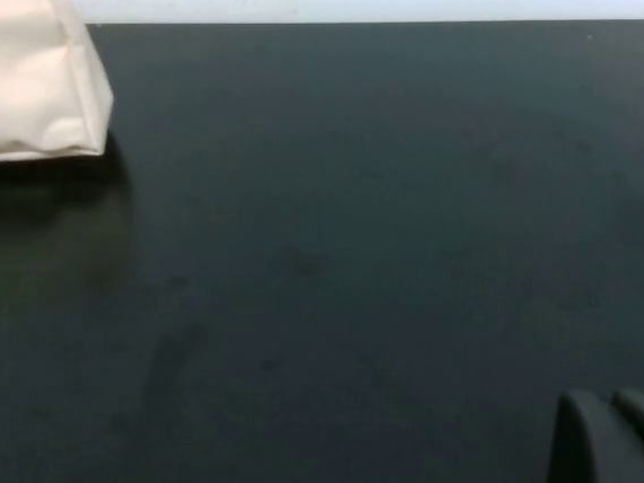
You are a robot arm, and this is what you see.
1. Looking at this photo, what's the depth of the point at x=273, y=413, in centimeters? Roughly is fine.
I'd estimate 24 centimeters.
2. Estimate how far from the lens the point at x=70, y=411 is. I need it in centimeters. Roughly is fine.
The camera is 23 centimeters from the point at x=70, y=411.
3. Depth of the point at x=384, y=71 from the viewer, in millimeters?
421 millimeters from the camera.
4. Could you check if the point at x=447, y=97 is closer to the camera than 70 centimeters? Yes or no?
Yes
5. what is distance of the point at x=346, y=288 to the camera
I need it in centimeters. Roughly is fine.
Depth: 28 centimeters.
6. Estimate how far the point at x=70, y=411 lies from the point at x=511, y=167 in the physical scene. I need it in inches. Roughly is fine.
Looks like 9 inches.
